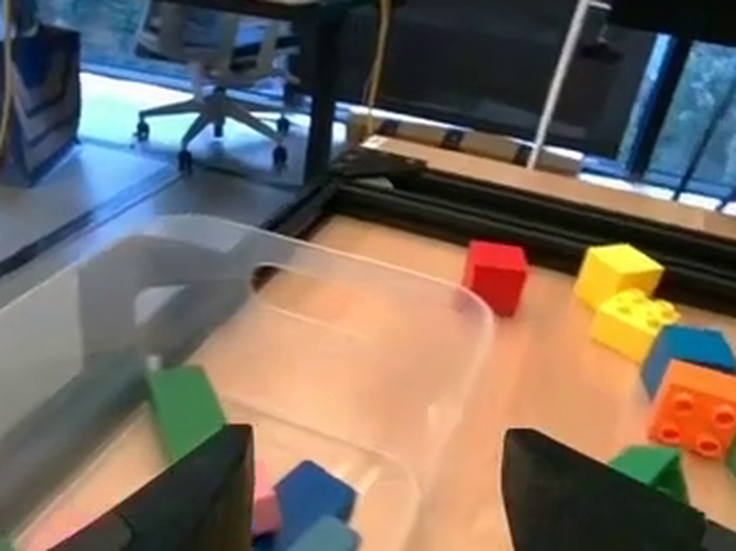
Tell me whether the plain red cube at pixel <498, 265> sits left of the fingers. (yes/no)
no

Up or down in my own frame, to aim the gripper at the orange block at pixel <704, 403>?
down

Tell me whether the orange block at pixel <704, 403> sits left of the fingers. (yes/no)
no

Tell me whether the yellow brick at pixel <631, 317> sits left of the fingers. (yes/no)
no

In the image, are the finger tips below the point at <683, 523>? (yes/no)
no

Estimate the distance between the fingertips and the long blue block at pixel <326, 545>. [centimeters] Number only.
11.4

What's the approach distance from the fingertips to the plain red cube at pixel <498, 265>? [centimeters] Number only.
27.5

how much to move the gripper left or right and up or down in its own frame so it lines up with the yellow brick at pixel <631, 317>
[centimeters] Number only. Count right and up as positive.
[16.5, -5.9]

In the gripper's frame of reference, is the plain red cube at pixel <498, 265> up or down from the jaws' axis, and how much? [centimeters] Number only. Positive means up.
-3.7

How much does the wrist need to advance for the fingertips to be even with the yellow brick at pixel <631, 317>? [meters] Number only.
0.251

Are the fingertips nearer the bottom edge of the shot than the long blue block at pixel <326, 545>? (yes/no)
no

